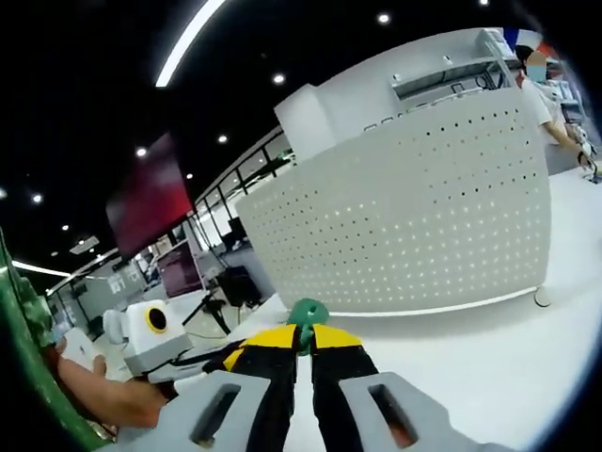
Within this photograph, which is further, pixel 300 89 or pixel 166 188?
pixel 300 89

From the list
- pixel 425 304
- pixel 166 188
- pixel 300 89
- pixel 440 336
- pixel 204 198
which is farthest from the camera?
pixel 204 198

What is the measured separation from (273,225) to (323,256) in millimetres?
144

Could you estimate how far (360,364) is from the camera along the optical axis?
0.069m

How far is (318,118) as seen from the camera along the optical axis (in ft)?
7.828

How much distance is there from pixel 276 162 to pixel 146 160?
11.614ft

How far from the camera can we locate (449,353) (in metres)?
0.218

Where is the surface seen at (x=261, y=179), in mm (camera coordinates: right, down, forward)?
(-978, -1220, 4332)

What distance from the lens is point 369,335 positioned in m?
0.365

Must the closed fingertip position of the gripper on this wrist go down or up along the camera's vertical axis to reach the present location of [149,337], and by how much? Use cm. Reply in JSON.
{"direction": "down", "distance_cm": 3.8}

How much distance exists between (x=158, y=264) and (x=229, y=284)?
1821 millimetres

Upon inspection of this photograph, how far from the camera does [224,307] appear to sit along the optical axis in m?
2.884

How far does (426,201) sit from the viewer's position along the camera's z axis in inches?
10.73

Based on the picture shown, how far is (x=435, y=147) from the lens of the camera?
0.231m

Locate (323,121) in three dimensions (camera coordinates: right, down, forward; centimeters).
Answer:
(25.4, -149.7, 237.5)

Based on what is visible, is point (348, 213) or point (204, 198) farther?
point (204, 198)

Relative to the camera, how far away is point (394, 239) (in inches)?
12.98

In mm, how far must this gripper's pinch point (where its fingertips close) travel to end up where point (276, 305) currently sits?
589

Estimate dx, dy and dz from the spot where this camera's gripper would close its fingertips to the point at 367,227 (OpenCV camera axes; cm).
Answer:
(10.3, -6.6, 22.2)

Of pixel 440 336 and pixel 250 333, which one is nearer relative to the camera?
pixel 440 336

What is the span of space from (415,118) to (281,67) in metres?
2.991

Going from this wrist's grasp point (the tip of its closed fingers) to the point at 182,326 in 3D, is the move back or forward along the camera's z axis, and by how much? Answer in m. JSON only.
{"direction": "forward", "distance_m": 0.040}

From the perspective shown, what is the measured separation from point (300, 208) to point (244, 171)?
459.3 centimetres

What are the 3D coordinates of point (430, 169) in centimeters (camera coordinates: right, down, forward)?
(19.4, -9.9, 25.0)

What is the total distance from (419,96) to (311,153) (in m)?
1.713

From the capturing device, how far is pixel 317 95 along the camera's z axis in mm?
2345

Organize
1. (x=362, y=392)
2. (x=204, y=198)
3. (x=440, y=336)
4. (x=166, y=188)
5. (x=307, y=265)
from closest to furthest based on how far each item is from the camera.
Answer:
(x=362, y=392) < (x=440, y=336) < (x=307, y=265) < (x=166, y=188) < (x=204, y=198)
